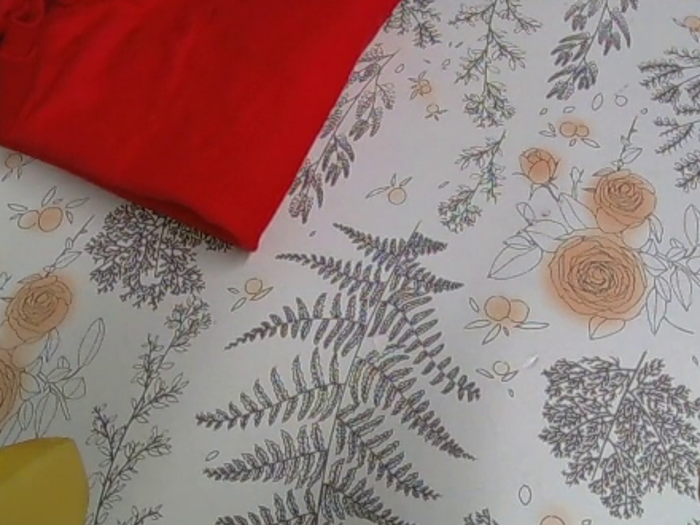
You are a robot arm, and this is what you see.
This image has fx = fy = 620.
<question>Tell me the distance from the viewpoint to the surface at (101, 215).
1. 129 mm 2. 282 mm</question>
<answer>2.</answer>
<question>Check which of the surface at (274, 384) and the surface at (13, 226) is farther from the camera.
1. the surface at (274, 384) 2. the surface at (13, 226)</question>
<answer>2.</answer>
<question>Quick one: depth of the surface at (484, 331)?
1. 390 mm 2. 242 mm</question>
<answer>2.</answer>
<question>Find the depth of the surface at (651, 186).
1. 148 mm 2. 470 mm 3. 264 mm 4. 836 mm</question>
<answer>3.</answer>
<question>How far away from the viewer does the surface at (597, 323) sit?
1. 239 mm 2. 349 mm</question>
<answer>1.</answer>
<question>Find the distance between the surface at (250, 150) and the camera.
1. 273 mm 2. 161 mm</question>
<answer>1.</answer>
